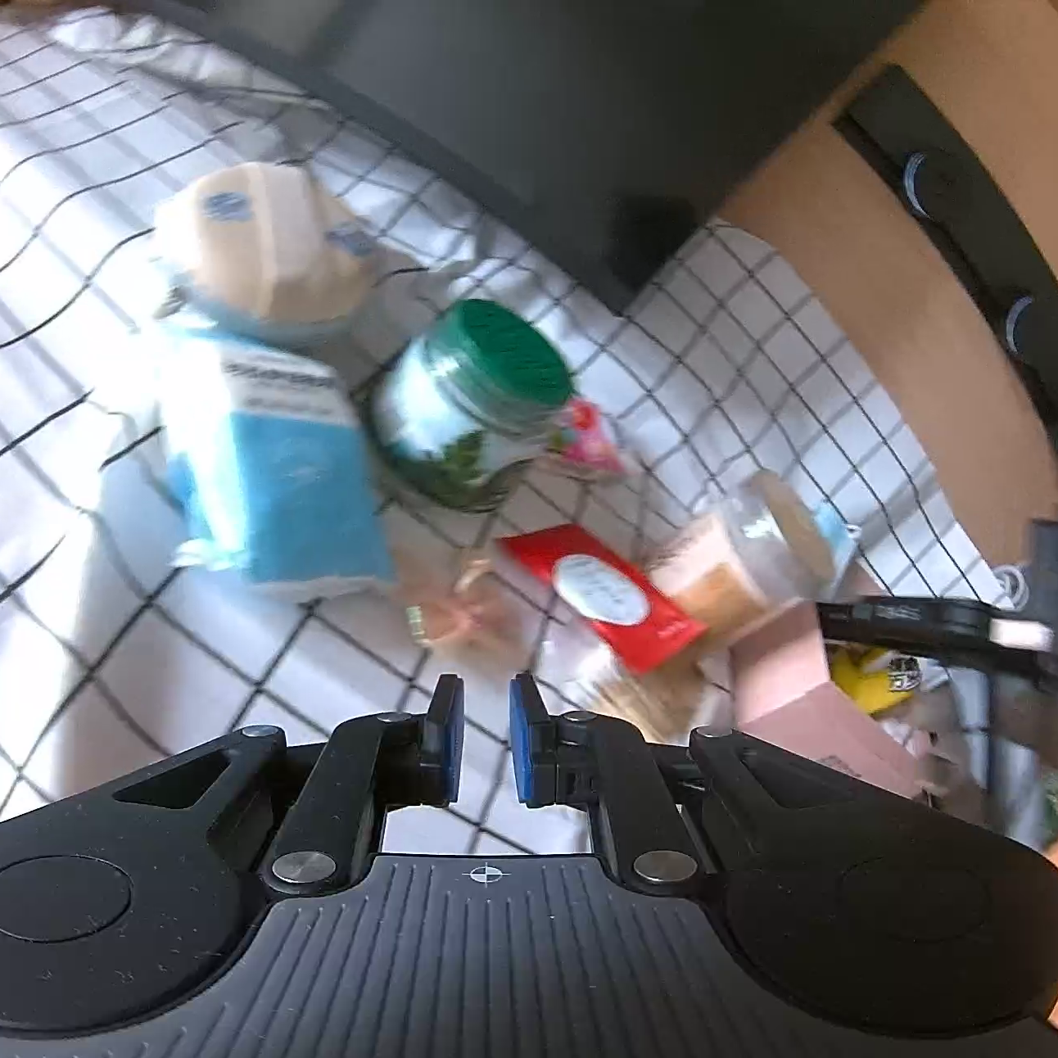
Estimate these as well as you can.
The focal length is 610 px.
How wide should I open the fingers to get around the green-lidded jar at (461, 415), in meters?
0.072 meters.

what's the real distance the dark monitor at (602, 124) to the green-lidded jar at (461, 415)
Use meters.
0.204 meters.

Tell me the distance from the viewpoint to the dark monitor at (602, 124). Use meters.
0.284 meters.

From this vantage point, how far off is the green-lidded jar at (461, 415), in meters?
0.237 meters.

